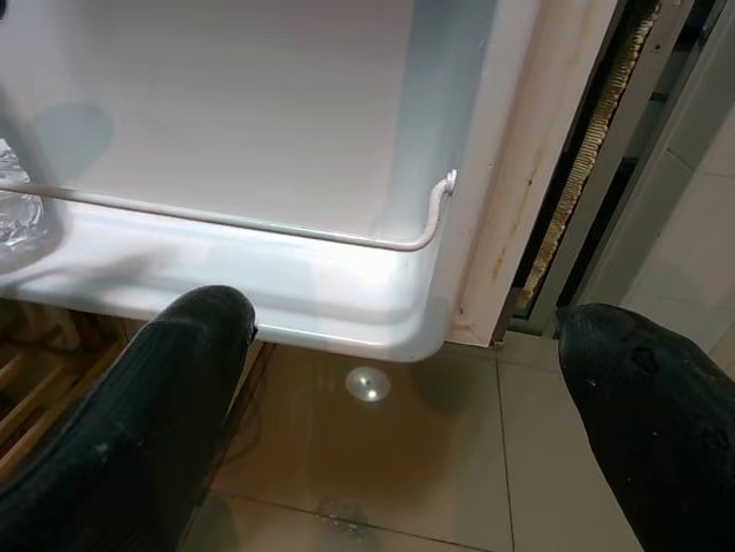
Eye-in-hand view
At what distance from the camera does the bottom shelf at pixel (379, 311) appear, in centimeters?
23 centimeters
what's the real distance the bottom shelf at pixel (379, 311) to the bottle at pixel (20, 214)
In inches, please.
7 inches
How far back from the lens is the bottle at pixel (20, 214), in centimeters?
23 centimeters
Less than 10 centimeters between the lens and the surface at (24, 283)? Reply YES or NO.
NO
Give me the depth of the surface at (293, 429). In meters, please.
0.90 meters
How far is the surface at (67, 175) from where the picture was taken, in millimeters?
252 millimeters
